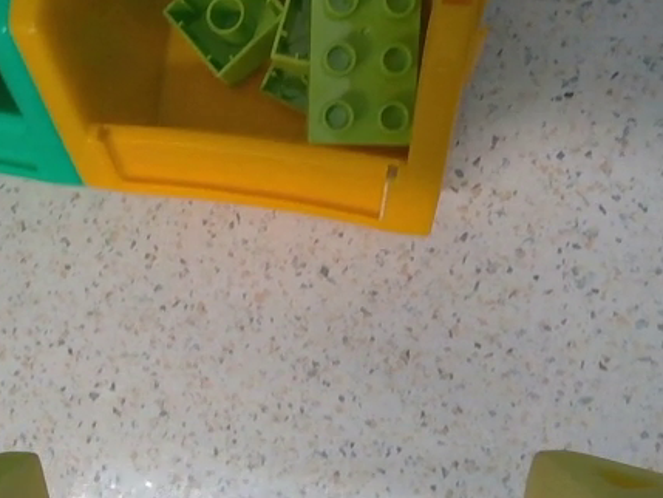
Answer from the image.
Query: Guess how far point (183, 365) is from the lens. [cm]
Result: Its depth is about 23.5 cm.
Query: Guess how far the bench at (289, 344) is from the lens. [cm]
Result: Its depth is about 22.8 cm.
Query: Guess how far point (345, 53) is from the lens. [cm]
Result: Its depth is about 17.4 cm.
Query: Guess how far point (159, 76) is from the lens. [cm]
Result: Its depth is about 22.6 cm.
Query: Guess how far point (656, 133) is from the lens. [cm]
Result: Its depth is about 20.6 cm.
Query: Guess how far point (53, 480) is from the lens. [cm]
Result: Its depth is about 24.6 cm.
